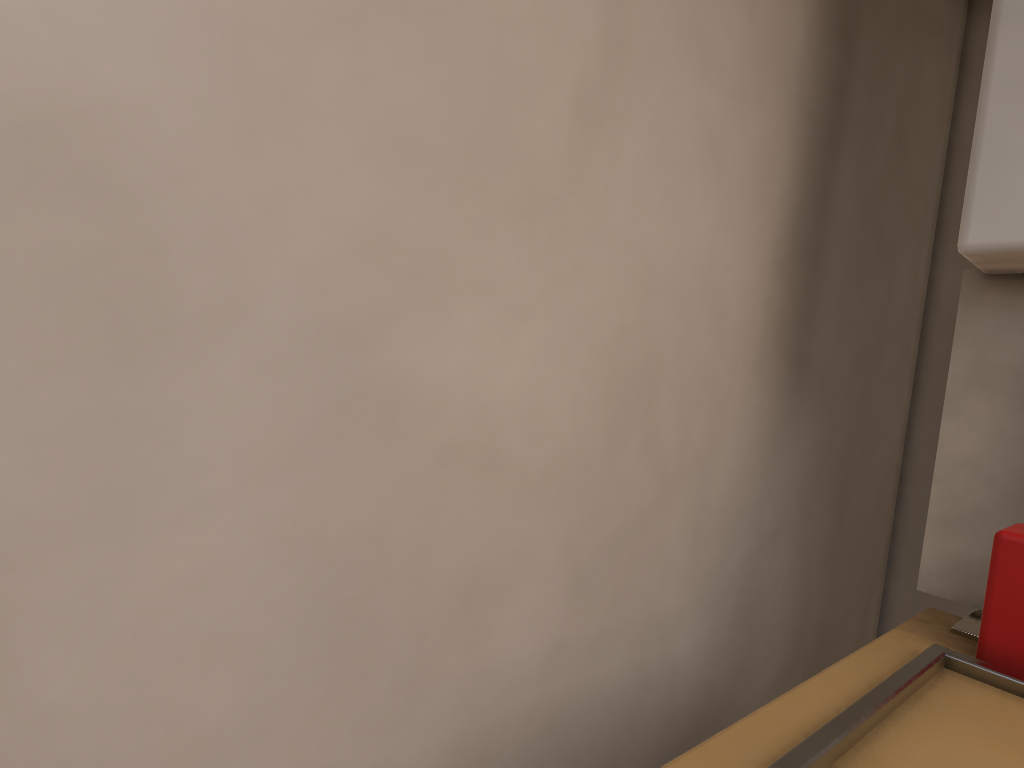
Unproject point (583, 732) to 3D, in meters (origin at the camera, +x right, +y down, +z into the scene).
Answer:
(0.117, 0.569, 0.984)

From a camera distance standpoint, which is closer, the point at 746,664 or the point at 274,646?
the point at 274,646

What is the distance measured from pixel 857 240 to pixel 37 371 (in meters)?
1.635

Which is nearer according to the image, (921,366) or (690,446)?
(690,446)

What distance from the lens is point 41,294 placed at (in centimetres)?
47.4

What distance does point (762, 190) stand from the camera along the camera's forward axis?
1172 mm

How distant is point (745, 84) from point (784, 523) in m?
0.940

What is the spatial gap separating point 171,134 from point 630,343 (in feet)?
2.192

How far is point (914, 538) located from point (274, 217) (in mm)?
2053

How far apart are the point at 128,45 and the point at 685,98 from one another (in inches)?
31.29

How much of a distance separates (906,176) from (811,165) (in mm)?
592

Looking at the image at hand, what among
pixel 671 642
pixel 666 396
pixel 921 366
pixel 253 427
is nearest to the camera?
pixel 253 427

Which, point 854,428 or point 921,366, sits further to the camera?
point 921,366

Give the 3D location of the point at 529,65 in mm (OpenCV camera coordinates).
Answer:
(22, -405, 766)

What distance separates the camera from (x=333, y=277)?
0.627 meters

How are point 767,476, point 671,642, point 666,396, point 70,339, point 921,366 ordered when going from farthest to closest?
1. point 921,366
2. point 767,476
3. point 671,642
4. point 666,396
5. point 70,339

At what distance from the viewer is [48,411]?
484mm

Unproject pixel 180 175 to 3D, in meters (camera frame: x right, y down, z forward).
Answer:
(-0.290, -0.182, 0.527)

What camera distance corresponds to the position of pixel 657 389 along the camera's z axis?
3.337ft

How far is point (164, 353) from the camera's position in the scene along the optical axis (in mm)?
533

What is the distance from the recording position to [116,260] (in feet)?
1.651

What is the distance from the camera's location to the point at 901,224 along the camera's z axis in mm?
1680

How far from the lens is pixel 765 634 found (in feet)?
4.561
